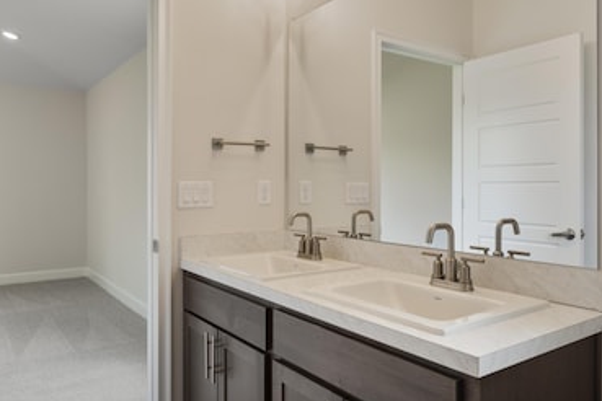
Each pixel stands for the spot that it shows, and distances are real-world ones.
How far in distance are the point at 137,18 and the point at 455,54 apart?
2859 millimetres

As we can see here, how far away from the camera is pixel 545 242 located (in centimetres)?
144

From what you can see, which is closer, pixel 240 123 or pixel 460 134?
pixel 460 134

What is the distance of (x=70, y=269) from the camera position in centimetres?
607

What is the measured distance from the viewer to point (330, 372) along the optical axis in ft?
4.52

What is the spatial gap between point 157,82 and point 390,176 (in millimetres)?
1107

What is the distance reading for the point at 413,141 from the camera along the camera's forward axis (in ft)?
6.29

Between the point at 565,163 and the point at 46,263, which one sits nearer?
the point at 565,163

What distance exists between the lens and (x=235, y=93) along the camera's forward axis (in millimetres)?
2402

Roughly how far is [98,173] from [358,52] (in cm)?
435

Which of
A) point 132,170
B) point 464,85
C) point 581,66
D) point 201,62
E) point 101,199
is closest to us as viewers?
point 581,66

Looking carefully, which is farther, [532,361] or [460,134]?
[460,134]

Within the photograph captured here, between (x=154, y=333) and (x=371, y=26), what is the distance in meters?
1.67

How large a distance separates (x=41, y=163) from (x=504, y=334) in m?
5.94

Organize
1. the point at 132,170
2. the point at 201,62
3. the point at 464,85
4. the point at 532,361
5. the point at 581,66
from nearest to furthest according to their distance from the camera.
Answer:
the point at 532,361
the point at 581,66
the point at 464,85
the point at 201,62
the point at 132,170

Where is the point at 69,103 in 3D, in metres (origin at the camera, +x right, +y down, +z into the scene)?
(-2.75, -1.16, 5.95)

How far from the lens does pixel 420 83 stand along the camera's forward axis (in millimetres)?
1857

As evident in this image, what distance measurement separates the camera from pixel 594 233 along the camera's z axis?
1.31 m

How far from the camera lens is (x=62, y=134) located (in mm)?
5952

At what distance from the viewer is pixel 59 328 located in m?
4.11

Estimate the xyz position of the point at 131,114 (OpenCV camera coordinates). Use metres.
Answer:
(-1.58, -0.81, 4.65)

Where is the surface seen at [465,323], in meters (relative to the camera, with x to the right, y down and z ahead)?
(0.39, 0.29, 1.15)

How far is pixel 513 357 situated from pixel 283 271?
131 cm
